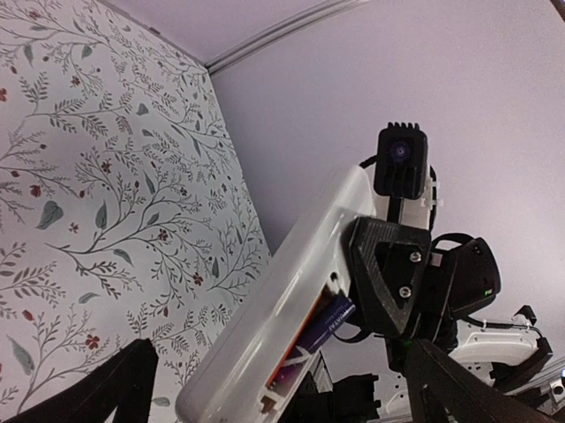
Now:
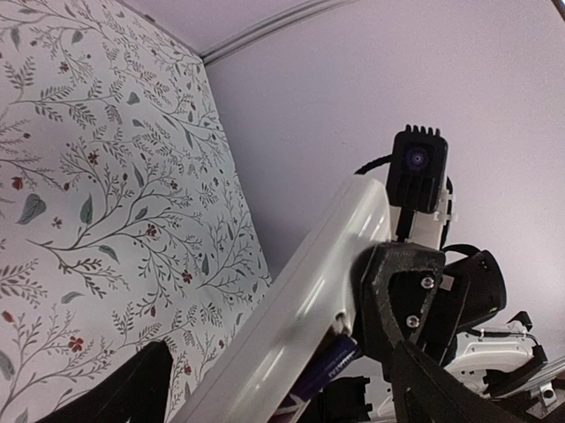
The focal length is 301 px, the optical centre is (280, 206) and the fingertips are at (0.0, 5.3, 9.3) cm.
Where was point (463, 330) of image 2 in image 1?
[462, 316]
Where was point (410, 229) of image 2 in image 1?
[398, 215]
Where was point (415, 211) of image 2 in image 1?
[402, 199]
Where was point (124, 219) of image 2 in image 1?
[136, 225]
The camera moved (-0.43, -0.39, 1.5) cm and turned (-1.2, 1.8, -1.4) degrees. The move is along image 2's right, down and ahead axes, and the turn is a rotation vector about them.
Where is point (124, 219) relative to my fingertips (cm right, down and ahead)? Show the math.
Match in image 1: (136, 225)
Lens distortion: too large to triangulate
Depth ~ 28.9 cm
Right of the camera ~ -16.5 cm
Down from the camera ~ 1.4 cm
From the fingertips = (right, down, depth) - fingertips = (-16.5, 1.4, 28.9) - (0.0, 5.3, 9.3) = (-16.5, -3.9, 19.6) cm
Between the fingers? no
